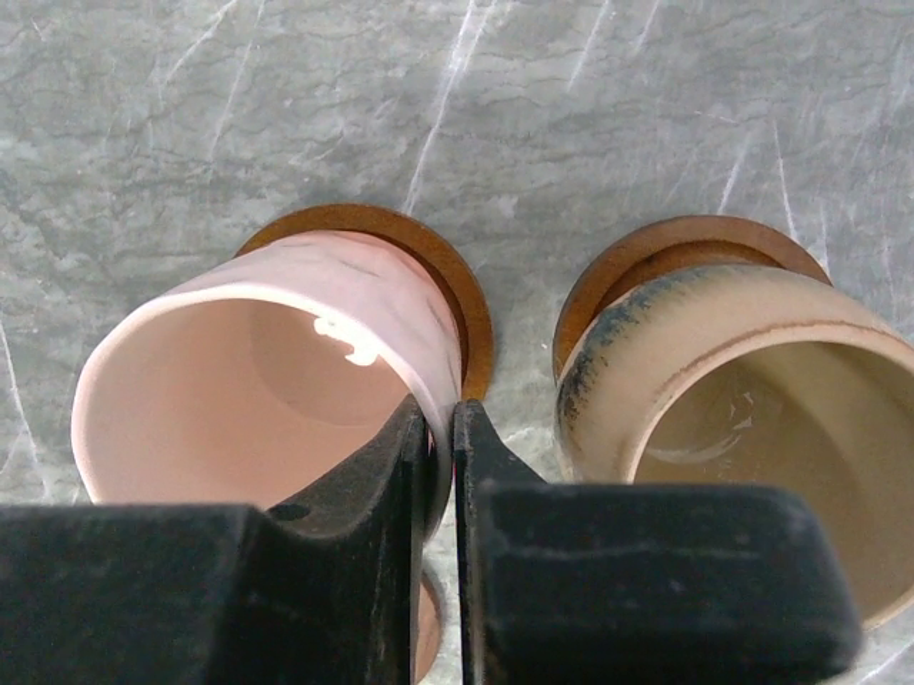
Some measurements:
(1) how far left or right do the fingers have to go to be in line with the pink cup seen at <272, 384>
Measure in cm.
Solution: Left: 6cm.
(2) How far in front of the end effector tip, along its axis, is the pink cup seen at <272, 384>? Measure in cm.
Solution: 3cm.
